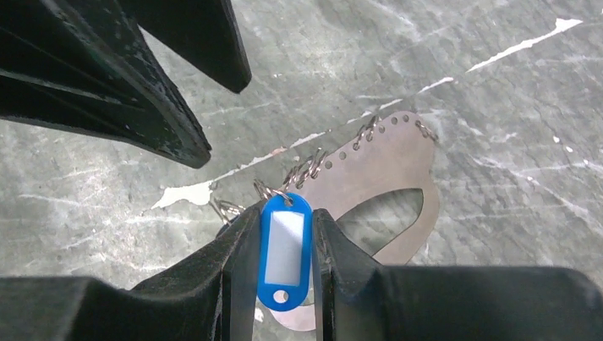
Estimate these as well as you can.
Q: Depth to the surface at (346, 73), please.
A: Approx. 9.8 in
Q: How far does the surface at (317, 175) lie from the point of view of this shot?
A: Approx. 9.0 in
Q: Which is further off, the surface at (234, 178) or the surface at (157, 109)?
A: The surface at (234, 178)
